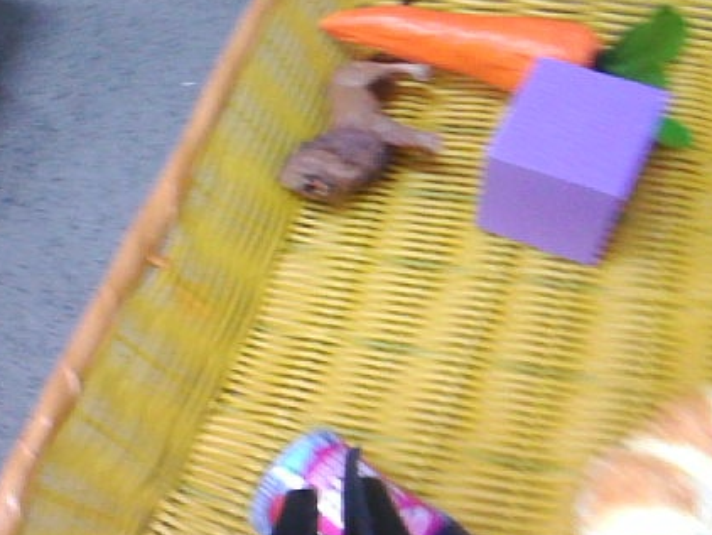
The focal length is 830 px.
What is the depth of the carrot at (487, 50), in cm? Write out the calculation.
True size ≈ 12.9 cm
Opposite edges: (336, 38), (592, 59)
Size in the image = √((592 - 336)² + (59 - 38)²) = 257 px
Distance from the camera = focal length · true size / size in the image = 830 · 12.9 / 257 = 41.7 cm
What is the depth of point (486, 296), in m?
0.392
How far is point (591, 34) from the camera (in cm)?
41.0
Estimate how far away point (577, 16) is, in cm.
44.7
